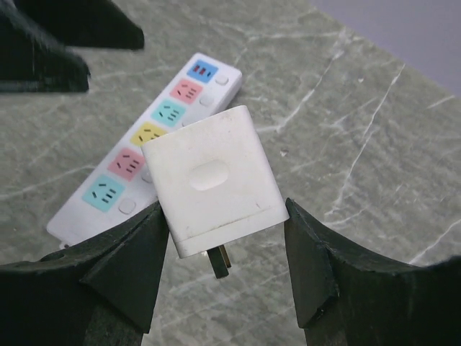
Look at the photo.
the white square plug adapter grasp width:
5.2 centimeters.
the white square plug adapter range from camera:
12.5 centimeters.
the white plastic power strip camera depth:
31.6 centimeters.
